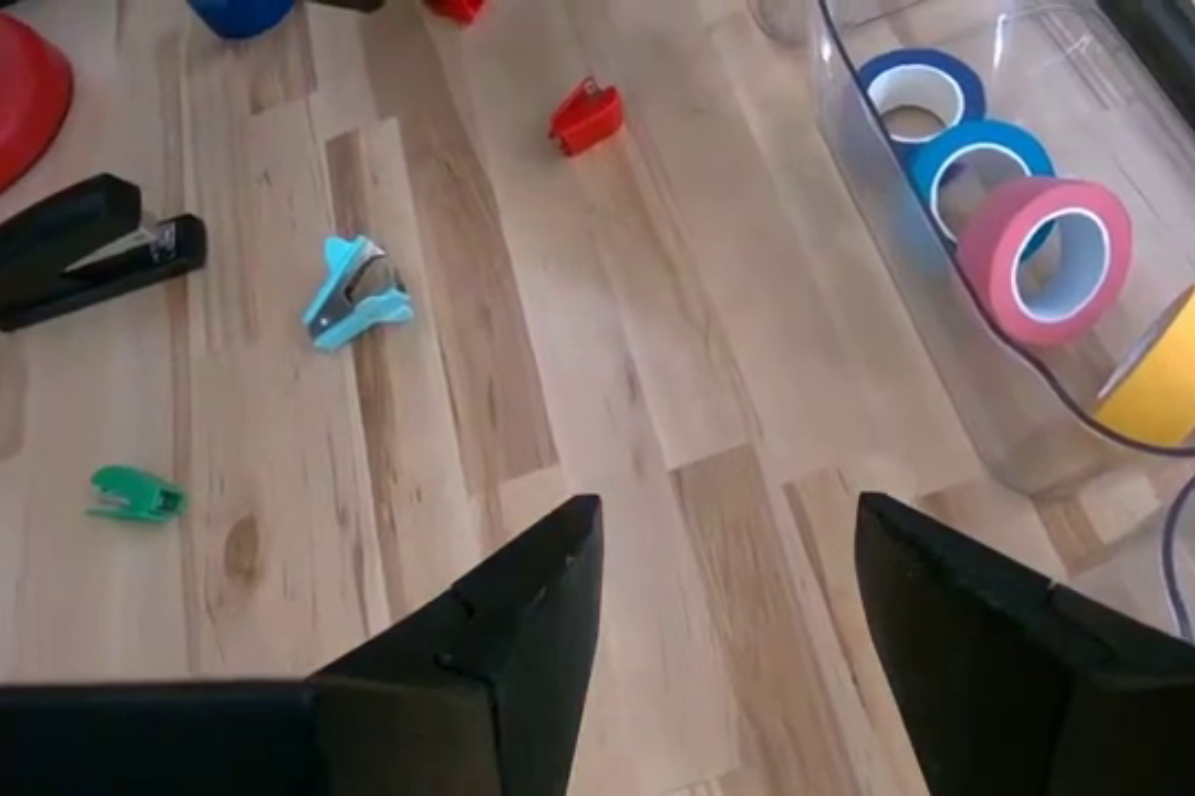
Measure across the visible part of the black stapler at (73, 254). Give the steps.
True span ≈ 6.1 cm
Opposite edges: (54, 195), (90, 304)
Span in pixels = √((90 − 54)² + (304 − 195)²) = 115 px
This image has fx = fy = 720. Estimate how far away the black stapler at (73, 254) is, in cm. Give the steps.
Depth = focal length × true span / span in pixels = 720 × 6.1 / 115 = 38.2 cm
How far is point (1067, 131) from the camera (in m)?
0.335
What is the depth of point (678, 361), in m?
0.328
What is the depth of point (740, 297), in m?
0.334
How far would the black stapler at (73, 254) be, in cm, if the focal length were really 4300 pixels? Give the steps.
Depth = focal length × true span / span in pixels = 4300 × 6.1 / 115 = 228.1 cm
